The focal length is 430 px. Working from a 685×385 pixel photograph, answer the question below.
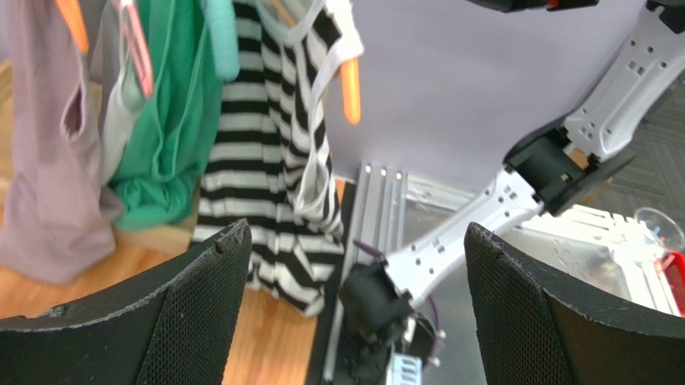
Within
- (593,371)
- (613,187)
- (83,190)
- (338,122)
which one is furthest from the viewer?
(613,187)

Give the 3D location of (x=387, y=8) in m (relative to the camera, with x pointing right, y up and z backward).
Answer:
(0.061, 0.246, -0.566)

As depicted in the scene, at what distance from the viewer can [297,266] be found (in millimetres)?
534

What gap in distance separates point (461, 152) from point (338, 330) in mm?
369

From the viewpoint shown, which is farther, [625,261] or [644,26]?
[625,261]

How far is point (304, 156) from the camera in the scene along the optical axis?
0.374 metres

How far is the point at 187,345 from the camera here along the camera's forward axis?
0.323 ft

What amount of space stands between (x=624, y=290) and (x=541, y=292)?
808 millimetres

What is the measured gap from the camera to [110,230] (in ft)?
1.892

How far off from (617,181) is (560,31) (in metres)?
2.001

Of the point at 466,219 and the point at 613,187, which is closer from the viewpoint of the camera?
the point at 466,219

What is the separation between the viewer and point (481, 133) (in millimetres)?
706

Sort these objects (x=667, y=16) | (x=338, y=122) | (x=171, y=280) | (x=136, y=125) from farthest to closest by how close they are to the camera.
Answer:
(x=338, y=122) > (x=136, y=125) > (x=667, y=16) > (x=171, y=280)

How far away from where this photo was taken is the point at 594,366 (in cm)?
6.7

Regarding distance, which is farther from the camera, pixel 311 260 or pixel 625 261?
pixel 625 261

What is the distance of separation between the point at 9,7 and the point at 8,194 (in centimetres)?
27.7

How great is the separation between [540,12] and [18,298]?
75.8 cm

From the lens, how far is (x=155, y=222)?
562mm

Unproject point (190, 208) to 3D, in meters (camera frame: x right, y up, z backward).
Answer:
(-0.218, -0.023, -0.628)

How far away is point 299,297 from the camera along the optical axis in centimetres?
54.7

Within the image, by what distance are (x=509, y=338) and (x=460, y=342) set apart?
1.862 ft

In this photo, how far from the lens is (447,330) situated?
0.634 metres

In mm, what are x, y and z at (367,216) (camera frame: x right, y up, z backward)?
(43, -41, -737)
